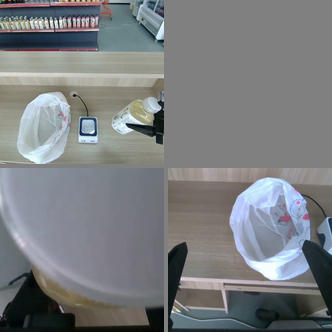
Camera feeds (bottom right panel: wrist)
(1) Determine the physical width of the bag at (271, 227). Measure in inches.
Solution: about 8.9 inches
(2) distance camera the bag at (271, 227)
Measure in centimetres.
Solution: about 53.2 centimetres
